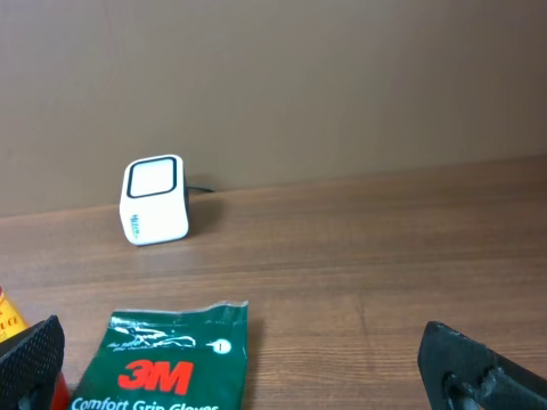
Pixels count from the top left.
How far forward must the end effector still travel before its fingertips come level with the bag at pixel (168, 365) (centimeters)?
14.8 cm
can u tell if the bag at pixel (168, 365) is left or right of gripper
left
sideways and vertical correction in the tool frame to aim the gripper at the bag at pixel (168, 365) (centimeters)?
6.1 cm left, then 17.5 cm down
